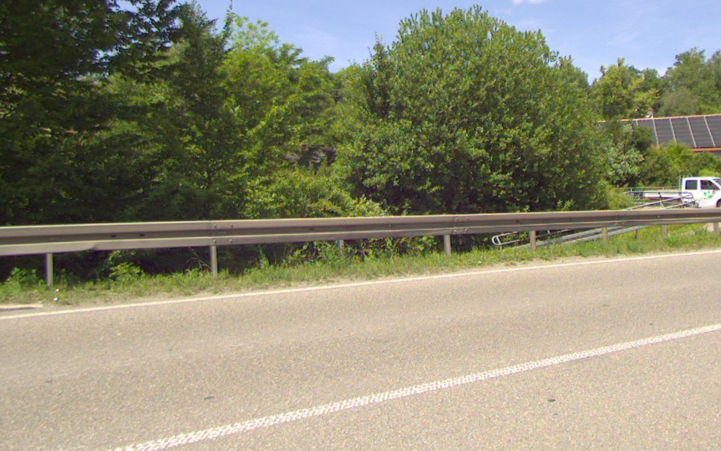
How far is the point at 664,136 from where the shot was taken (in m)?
60.9

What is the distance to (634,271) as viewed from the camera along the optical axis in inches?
373

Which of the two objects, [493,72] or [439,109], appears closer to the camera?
[439,109]

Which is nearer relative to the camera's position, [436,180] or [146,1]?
[146,1]

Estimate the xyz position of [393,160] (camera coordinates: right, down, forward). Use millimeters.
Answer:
(1012, -1911, 20180)

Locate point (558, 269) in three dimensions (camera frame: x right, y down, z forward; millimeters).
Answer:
(2862, 608, 9702)

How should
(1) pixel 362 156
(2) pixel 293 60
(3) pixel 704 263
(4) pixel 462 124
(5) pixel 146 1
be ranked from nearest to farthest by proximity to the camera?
(3) pixel 704 263 → (5) pixel 146 1 → (4) pixel 462 124 → (1) pixel 362 156 → (2) pixel 293 60

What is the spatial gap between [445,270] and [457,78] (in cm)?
1197

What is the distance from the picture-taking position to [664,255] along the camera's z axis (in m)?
11.4

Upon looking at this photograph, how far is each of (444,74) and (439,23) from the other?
5.01 m

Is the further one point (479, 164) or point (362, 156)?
point (362, 156)

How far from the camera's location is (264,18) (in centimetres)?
3618

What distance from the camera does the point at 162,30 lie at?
12147mm

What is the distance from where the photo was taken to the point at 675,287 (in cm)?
841

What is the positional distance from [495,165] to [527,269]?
39.2 ft

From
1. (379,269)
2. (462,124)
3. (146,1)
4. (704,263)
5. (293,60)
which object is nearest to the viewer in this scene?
(379,269)

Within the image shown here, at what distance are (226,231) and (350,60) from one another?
51.4ft

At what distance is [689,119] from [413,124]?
5933 cm

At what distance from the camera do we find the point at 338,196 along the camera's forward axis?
19951mm

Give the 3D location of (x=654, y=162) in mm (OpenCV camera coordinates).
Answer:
(25582, -5287, 57585)

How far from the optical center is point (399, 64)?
20.5m

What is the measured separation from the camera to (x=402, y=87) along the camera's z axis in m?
23.1

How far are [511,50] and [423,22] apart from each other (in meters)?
3.19
